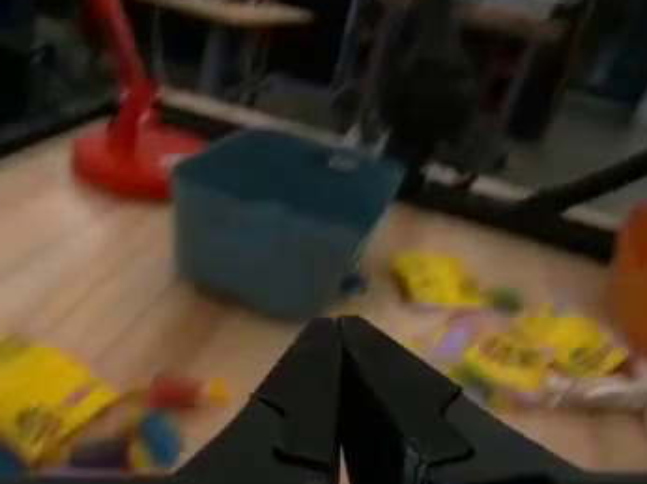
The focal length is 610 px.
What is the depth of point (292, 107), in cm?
377.3
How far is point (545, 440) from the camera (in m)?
0.368
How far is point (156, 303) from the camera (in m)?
0.414
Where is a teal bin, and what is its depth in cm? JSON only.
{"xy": [283, 199], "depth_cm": 57.7}
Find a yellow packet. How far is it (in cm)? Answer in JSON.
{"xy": [17, 387], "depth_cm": 30.5}
